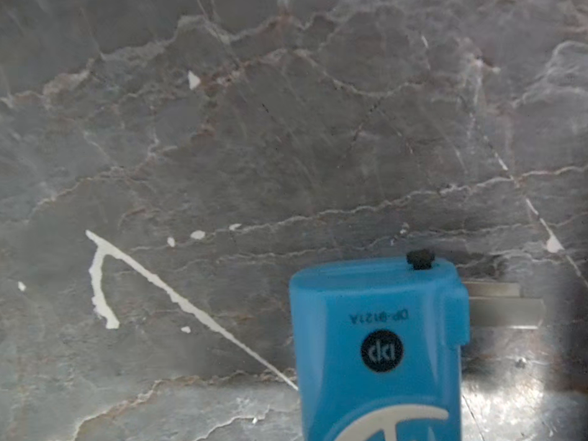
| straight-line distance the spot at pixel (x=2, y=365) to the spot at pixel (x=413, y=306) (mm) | 121 |
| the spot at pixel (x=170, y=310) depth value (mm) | 119 |
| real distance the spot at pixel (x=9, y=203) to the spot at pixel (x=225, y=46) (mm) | 67 |
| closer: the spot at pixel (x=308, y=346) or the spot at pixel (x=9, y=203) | spot at pixel (x=308, y=346) |
